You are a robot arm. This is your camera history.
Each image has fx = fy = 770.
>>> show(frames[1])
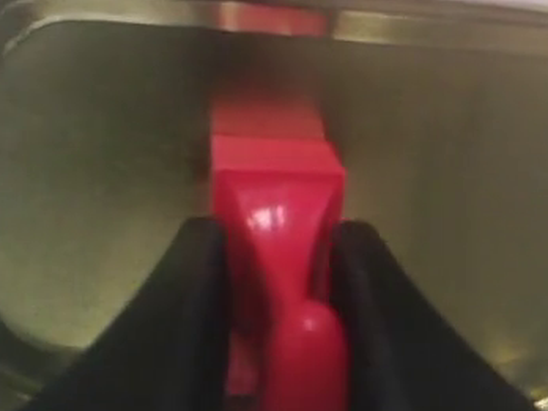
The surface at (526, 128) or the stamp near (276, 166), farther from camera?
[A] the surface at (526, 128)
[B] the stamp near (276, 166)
[A]
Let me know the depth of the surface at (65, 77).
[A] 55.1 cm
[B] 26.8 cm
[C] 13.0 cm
[C]
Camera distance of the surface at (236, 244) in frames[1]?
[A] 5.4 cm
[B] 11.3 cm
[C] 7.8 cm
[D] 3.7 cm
[B]
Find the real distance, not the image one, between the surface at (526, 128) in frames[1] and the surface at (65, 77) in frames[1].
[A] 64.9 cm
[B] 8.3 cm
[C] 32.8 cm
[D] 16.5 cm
[B]
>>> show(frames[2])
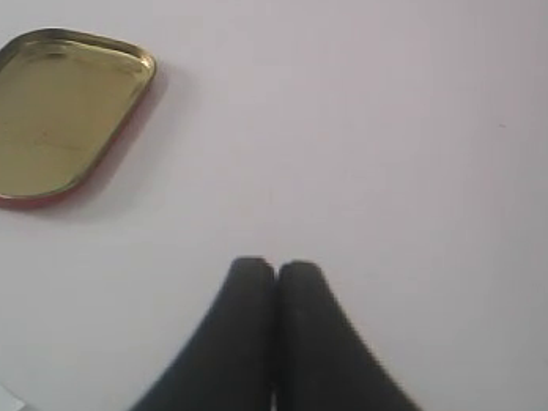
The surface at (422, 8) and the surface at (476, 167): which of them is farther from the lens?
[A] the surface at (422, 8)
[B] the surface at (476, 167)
[A]
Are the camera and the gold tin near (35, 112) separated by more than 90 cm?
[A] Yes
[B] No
[B]
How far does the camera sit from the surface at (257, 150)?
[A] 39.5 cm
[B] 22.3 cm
[A]
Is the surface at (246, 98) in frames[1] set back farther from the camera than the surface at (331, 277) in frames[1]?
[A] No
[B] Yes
[B]
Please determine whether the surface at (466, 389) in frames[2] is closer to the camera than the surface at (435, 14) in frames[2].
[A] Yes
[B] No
[A]
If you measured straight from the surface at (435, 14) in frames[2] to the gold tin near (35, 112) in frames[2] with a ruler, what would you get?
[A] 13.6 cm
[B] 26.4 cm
[B]
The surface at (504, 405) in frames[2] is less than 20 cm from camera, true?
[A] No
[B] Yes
[A]
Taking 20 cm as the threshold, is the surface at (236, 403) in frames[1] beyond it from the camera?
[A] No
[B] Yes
[A]
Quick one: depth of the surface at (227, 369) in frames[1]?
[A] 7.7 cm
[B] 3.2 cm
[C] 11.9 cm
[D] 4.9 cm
[C]
